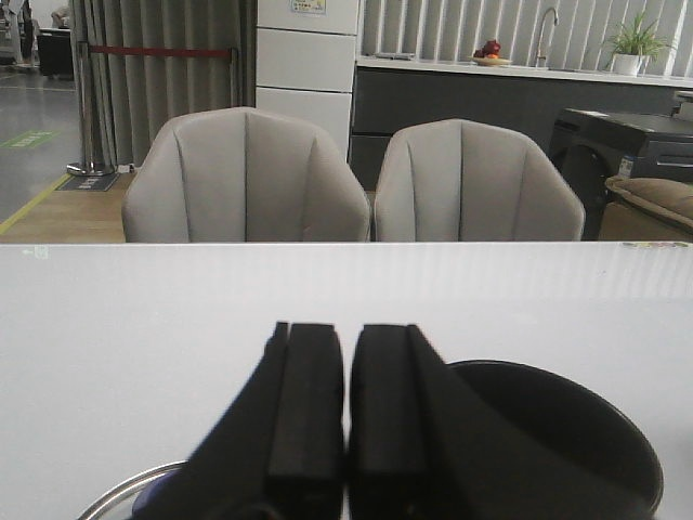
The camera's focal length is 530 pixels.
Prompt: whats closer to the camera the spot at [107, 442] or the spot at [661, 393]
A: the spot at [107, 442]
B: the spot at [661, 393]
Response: A: the spot at [107, 442]

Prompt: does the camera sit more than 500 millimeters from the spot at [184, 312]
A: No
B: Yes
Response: B: Yes

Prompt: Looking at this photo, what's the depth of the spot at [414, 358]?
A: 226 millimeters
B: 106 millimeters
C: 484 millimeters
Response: B: 106 millimeters

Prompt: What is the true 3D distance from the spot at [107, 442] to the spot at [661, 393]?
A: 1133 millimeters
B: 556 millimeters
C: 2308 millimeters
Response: B: 556 millimeters

